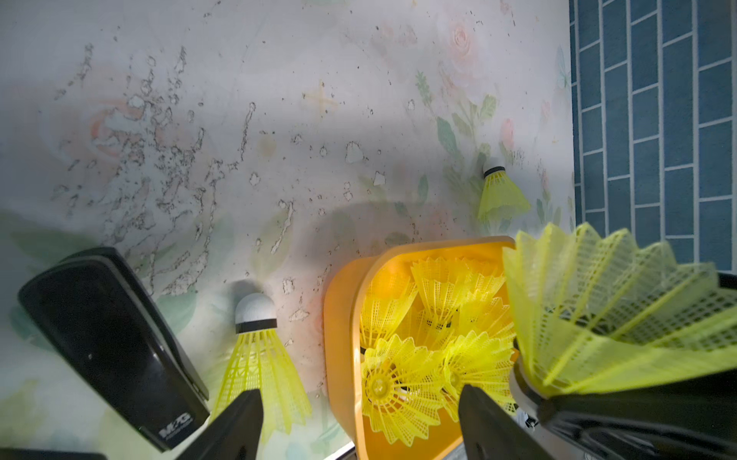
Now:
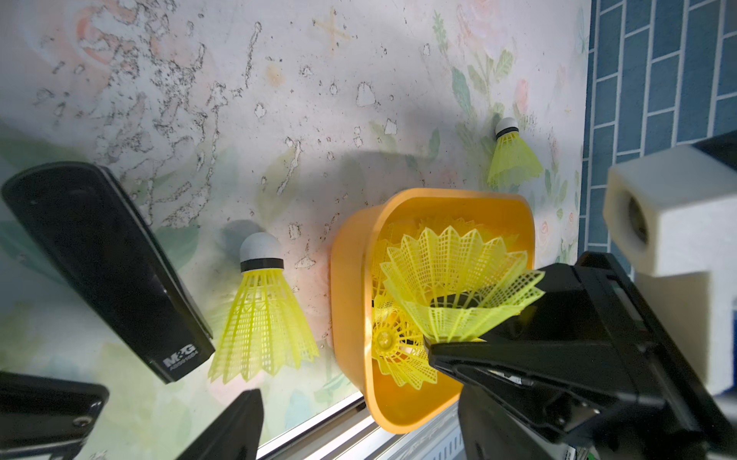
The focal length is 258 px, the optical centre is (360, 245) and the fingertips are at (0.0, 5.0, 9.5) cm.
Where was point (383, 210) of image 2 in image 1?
[370, 269]
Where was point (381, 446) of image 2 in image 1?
out of view
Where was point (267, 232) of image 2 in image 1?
[262, 291]
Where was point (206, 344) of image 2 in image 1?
[200, 410]
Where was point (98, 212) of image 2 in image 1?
[102, 301]
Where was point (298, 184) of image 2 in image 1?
[291, 242]
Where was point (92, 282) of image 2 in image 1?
[92, 365]
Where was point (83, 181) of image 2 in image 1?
[90, 272]
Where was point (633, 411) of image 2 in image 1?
out of view
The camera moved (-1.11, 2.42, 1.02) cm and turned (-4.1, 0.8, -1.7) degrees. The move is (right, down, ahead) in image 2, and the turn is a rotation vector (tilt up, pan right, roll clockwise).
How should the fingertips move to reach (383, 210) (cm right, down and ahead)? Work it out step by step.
Match in image 1: (370, 269)
Lens distortion: small, but non-square pixels can throw off triangulation
Depth by eye ~ 16.1 cm
Right of the camera ~ 1.4 cm
Down from the camera ~ -2.0 cm
From the fingertips = (right, down, depth) - fingertips = (1.4, -2.0, 16.1) - (0.0, 5.0, 9.5) = (1.4, -7.0, 6.6) cm
If I closed now, would that point be between the fingertips? no
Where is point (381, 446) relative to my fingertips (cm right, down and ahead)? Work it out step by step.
Match in image 1: out of view, so can't triangulate
Depth by eye ~ 26.7 cm
Right of the camera ~ 2.2 cm
Down from the camera ~ 19.4 cm
From the fingertips = (right, down, depth) - fingertips = (2.2, 19.4, 26.7) - (0.0, 5.0, 9.5) = (2.2, 14.4, 17.2) cm
If I closed now, would that point be between the fingertips? no
